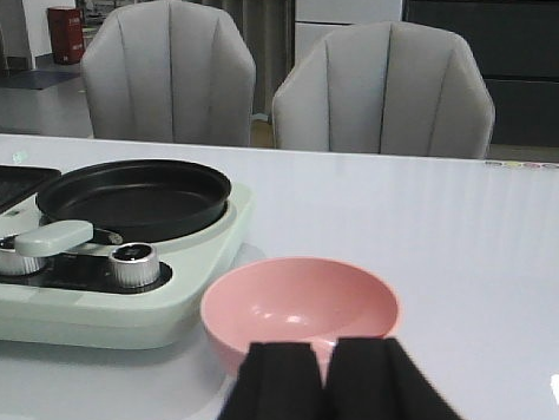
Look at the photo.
(1) At what distance from the camera does the surface at (x=511, y=362) appear (cm)?
Solution: About 42.2 cm from the camera.
(2) Which object lies further away from the lens, the surface at (x=416, y=69) or the surface at (x=127, y=302)?
Solution: Farther: the surface at (x=416, y=69)
(3) What depth does the camera see the surface at (x=22, y=192) at (cm)?
Solution: Roughly 58.0 cm.
(4) How far is the surface at (x=48, y=267) away from the surface at (x=511, y=362) (cm)?
Solution: ~34.3 cm
(5) What's the z-distance of the surface at (x=48, y=267) from the camera (cm)?
Solution: Roughly 42.3 cm.
(6) Length of the straight line joining the surface at (x=127, y=302) and the surface at (x=197, y=409) (cm)?
Solution: I get 8.3 cm.
(7) For this image, determine the depth of the surface at (x=426, y=128). Measure in cm.
Solution: Close to 129.5 cm.
